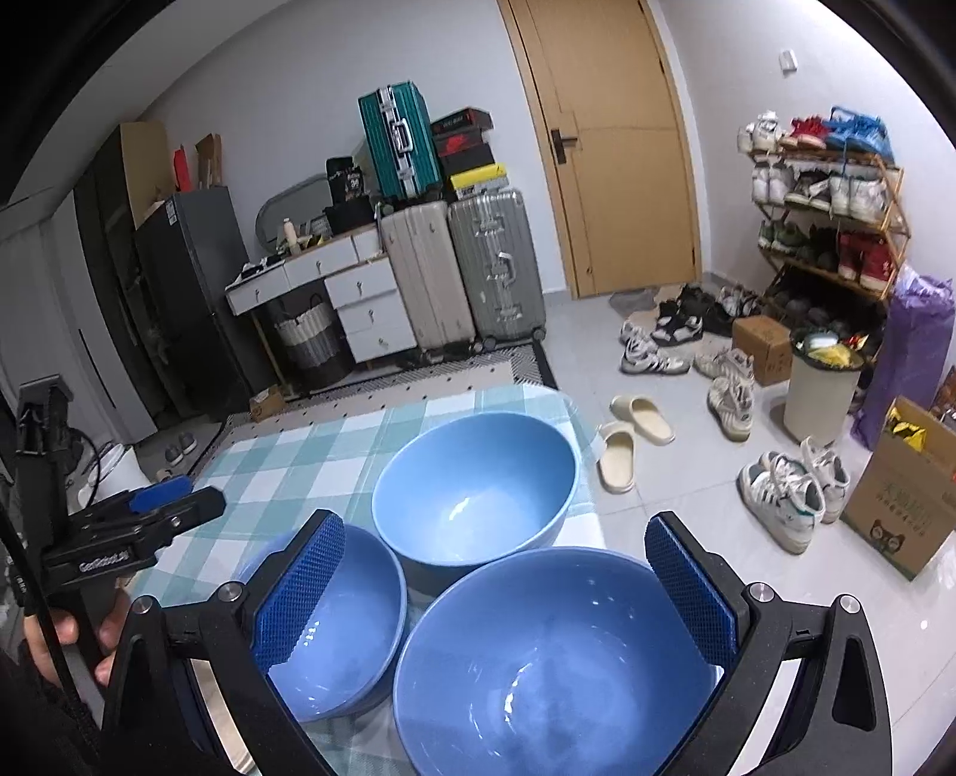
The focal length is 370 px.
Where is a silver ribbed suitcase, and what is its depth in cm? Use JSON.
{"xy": [489, 224], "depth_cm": 165.2}
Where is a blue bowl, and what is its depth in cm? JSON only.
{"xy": [555, 661], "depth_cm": 23.0}
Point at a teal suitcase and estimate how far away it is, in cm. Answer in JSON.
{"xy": [396, 122], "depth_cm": 135.9}
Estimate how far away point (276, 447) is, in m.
0.641
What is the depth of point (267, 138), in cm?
161.3
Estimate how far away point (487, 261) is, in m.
1.755
